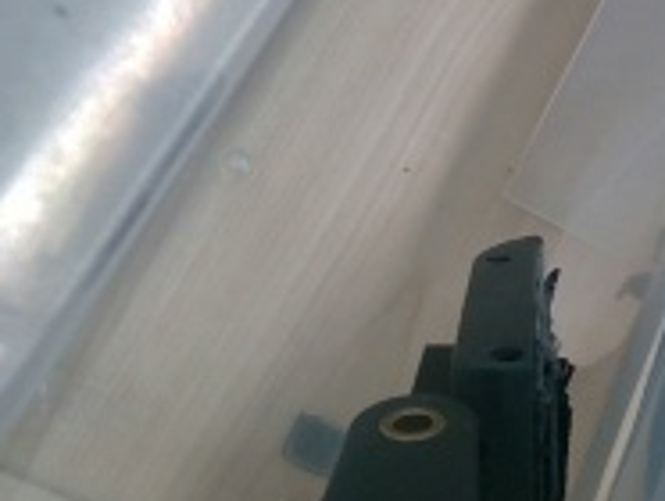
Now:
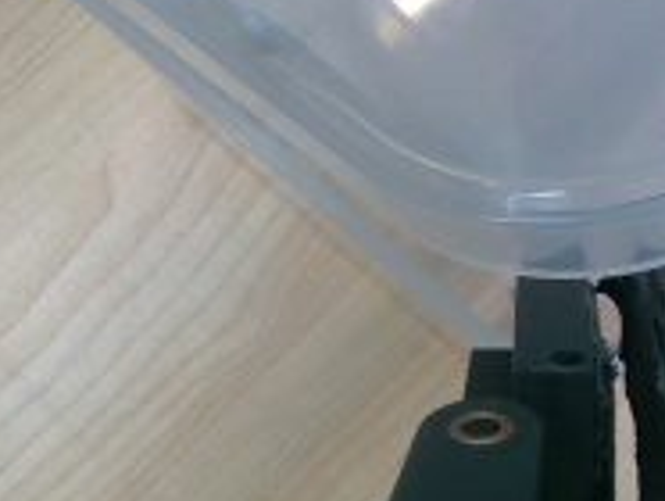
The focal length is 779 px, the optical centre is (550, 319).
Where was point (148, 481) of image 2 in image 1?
out of view
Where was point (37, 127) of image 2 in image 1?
out of view
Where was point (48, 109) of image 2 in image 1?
out of view
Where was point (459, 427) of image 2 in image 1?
on the gripper
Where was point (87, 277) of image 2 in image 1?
out of view
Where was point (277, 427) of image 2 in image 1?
out of view
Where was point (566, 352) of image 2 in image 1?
on the gripper
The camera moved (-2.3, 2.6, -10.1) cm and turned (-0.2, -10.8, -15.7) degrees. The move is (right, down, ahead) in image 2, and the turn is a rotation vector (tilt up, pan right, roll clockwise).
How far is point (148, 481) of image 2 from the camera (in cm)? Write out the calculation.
In image 1: out of view, so can't triangulate
Estimated depth: about 23.2 cm
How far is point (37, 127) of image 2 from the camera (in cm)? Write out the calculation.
In image 1: out of view, so can't triangulate
Estimated depth: about 24.4 cm
